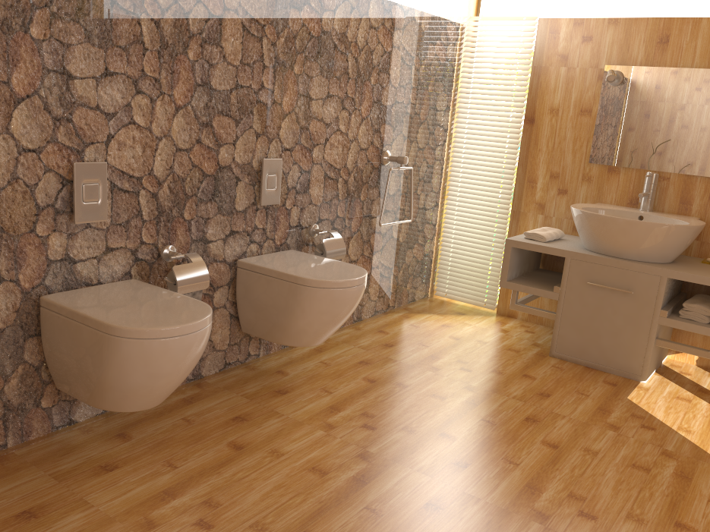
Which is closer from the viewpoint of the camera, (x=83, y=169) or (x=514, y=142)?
(x=83, y=169)

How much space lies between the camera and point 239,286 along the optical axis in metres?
2.87

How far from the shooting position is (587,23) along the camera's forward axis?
3666mm

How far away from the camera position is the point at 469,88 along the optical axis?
4098 millimetres

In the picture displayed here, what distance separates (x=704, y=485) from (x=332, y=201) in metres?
1.98

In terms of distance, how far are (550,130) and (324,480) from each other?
2.54 m

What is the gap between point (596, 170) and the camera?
3.75 meters

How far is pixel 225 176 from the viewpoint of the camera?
2.71 meters

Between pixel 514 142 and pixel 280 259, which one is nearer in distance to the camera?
pixel 280 259

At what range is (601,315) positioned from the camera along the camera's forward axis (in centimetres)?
335

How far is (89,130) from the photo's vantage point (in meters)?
2.18

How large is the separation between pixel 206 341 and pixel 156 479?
1.50 ft

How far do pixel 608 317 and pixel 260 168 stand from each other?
1.84 meters

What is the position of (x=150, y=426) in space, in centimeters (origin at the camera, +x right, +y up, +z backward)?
(-74, -58, -242)

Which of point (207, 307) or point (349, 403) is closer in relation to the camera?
point (207, 307)

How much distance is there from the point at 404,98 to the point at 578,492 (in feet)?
7.39

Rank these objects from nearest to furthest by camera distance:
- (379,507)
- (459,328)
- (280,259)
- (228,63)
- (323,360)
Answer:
(379,507) < (228,63) < (280,259) < (323,360) < (459,328)

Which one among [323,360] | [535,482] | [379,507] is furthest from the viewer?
[323,360]

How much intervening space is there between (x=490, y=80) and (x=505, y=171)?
0.56m

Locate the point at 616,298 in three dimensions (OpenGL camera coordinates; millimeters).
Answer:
(1274, -159, -3292)

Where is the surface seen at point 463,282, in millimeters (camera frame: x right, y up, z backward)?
(694, -107, -4310)

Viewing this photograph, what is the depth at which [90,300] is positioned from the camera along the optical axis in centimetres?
215

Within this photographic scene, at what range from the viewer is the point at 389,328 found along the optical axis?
374 cm
